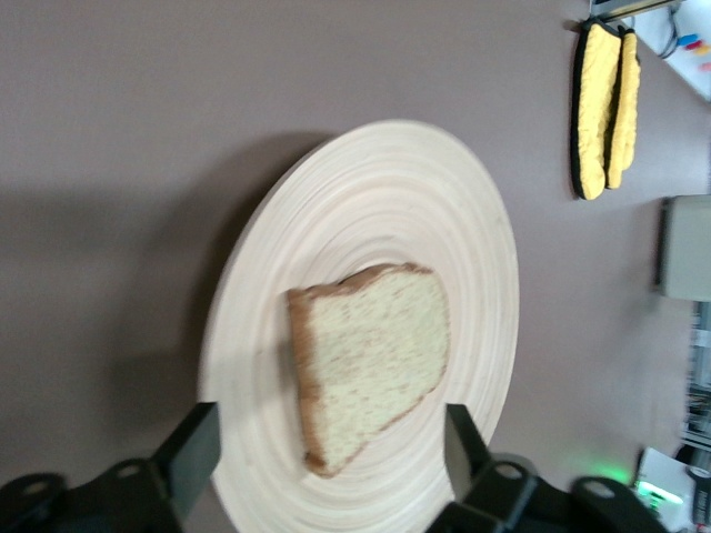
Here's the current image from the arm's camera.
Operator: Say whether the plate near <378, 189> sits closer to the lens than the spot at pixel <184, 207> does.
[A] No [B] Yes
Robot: A
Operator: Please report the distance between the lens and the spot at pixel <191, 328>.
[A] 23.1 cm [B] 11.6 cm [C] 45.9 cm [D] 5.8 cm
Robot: A
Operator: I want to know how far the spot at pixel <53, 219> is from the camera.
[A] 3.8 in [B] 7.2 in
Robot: B
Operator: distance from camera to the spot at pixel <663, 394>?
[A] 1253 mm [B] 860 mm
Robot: A
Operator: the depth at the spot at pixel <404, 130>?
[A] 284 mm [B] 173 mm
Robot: A
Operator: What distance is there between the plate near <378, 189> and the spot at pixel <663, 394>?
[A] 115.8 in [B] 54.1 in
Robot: B
